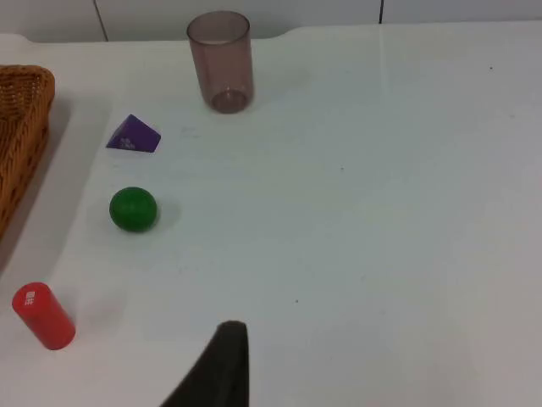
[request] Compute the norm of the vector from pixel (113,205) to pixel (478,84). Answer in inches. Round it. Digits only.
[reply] 18
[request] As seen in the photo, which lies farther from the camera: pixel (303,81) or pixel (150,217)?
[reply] pixel (303,81)
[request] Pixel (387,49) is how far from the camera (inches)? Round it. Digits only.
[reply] 28
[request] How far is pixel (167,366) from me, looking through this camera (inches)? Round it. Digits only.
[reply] 16
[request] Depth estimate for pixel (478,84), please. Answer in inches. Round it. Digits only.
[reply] 25
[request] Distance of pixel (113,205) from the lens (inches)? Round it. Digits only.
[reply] 19
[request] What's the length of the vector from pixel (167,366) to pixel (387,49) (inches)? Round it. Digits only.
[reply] 20
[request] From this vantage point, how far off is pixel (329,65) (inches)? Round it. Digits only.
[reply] 27
